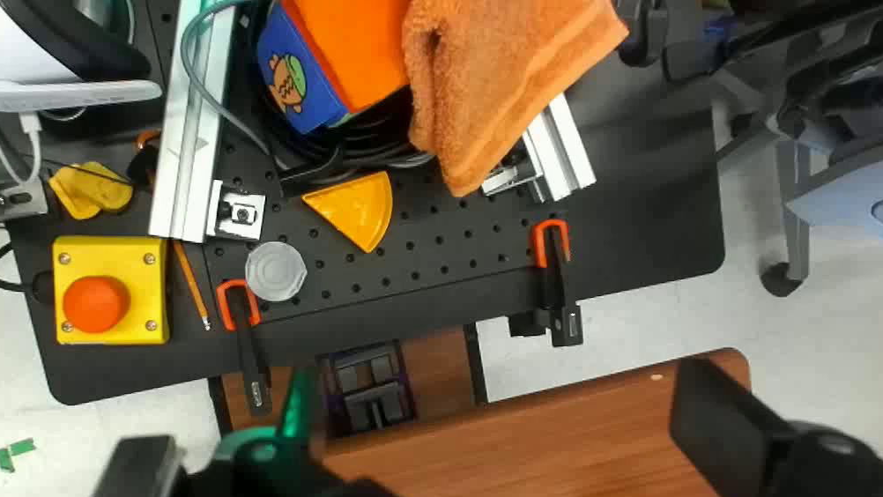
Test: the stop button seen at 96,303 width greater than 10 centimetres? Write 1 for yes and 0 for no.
0
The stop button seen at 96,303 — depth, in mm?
443 millimetres
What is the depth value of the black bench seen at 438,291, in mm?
530 millimetres
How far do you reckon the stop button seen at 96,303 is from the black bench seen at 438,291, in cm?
25.6 centimetres
